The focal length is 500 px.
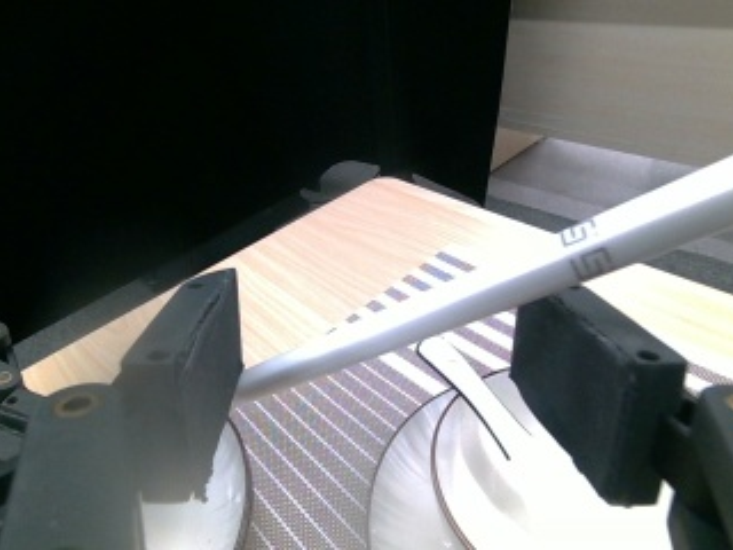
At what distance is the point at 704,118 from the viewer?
4.276 feet

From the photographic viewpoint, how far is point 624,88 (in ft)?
4.574

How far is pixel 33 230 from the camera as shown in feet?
3.612

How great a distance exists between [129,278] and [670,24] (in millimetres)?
1520

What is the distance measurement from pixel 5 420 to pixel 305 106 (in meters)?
1.489

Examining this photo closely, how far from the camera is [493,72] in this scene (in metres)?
1.271

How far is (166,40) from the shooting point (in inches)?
44.75

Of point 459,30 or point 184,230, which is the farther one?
point 184,230

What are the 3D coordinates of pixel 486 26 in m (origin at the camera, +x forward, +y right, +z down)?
(1.220, 0.289, -0.603)

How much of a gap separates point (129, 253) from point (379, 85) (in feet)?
2.936

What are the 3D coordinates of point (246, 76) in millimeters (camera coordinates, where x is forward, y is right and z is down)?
(1329, -328, -539)

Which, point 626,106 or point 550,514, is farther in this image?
point 626,106

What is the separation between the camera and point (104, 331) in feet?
1.416

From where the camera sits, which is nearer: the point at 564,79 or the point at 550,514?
the point at 550,514

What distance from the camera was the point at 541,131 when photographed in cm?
163.2

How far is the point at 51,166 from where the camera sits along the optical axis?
1.075 meters

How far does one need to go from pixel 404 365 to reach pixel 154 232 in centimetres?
115.4
